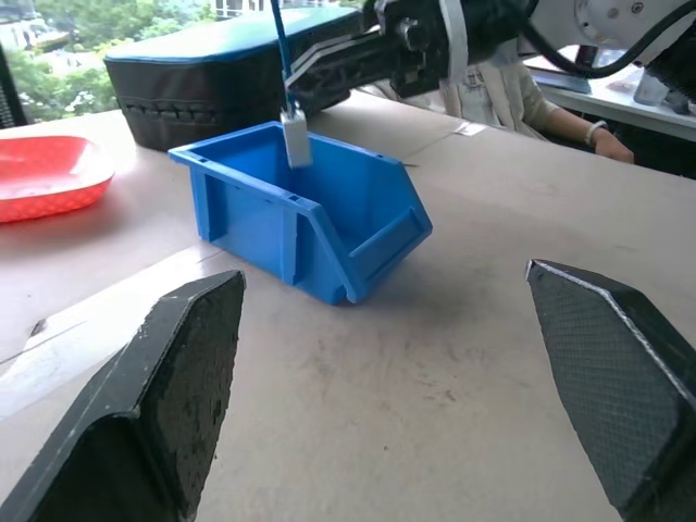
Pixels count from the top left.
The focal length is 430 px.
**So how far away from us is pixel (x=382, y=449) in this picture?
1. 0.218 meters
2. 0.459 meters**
1

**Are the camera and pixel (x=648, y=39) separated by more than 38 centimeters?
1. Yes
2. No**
2

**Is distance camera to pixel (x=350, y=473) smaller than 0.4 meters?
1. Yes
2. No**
1

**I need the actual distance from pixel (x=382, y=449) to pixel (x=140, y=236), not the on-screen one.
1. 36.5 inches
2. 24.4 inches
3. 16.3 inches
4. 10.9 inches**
4

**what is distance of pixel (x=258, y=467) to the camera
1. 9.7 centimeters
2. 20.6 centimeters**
2

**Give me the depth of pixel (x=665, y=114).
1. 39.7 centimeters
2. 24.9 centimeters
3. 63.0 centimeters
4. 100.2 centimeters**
4

